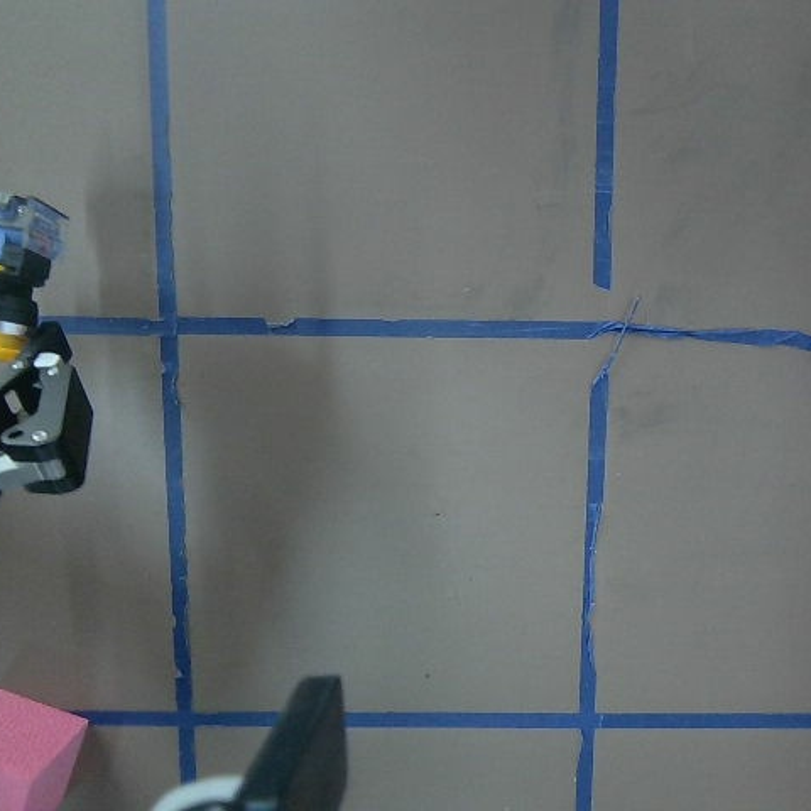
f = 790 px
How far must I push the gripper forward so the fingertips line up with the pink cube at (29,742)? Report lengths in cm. Around 25.8 centimeters forward.
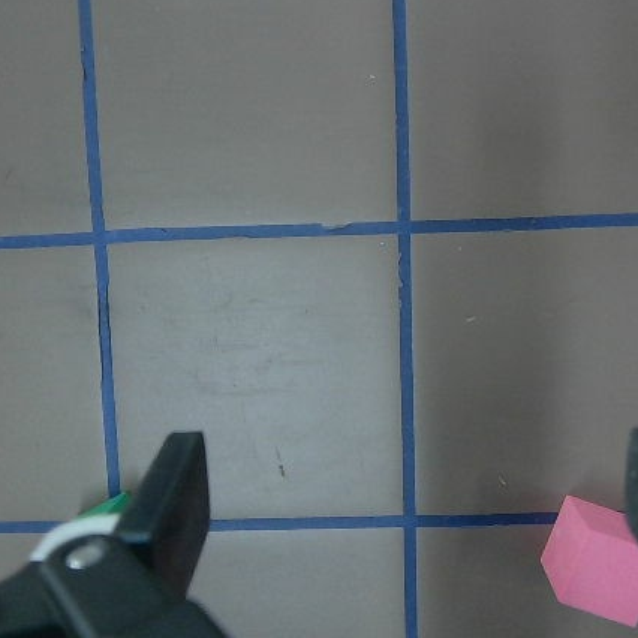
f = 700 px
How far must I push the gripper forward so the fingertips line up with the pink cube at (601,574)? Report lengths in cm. Around 30.3 centimeters forward.
